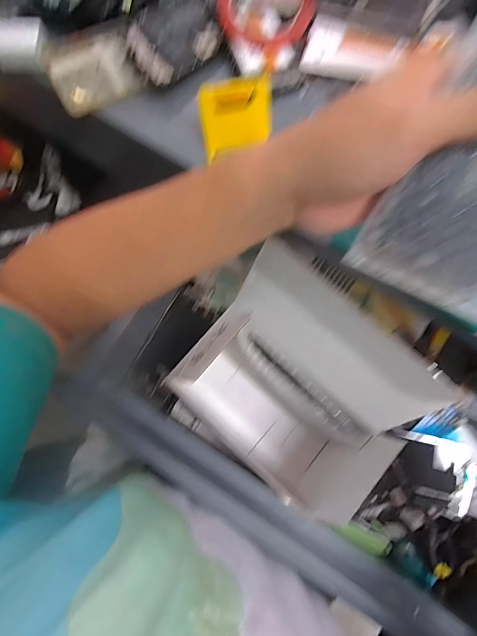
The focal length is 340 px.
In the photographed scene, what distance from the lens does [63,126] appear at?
699mm

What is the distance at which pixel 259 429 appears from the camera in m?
0.442

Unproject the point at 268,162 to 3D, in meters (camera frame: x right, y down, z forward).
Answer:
(0.017, -0.091, 0.198)

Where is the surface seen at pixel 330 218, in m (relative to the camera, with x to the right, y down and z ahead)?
(0.060, -0.065, 0.223)

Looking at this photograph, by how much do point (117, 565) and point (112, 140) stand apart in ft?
2.436

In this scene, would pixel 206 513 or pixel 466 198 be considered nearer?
pixel 466 198

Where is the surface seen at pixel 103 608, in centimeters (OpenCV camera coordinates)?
(-7.3, 15.8, 18.5)

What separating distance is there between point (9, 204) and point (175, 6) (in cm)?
55.5

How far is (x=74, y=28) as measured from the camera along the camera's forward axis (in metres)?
0.388

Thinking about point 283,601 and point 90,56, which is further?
point 90,56

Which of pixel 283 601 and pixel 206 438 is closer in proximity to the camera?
pixel 283 601

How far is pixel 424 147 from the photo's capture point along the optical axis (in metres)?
0.170

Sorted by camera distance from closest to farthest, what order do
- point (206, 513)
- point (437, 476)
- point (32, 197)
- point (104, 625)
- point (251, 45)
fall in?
point (104, 625) < point (206, 513) < point (251, 45) < point (437, 476) < point (32, 197)

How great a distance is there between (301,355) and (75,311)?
213mm

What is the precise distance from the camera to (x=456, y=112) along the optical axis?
15.9 cm

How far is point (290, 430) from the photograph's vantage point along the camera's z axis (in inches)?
17.36

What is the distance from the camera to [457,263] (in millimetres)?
198

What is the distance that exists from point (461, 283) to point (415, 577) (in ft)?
1.340

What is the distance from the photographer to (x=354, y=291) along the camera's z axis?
470 mm

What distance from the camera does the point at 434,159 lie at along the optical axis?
183 millimetres

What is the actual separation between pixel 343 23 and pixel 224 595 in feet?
1.904

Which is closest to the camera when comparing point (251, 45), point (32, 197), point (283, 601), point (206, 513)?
point (283, 601)

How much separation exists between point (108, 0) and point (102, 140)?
0.353 m
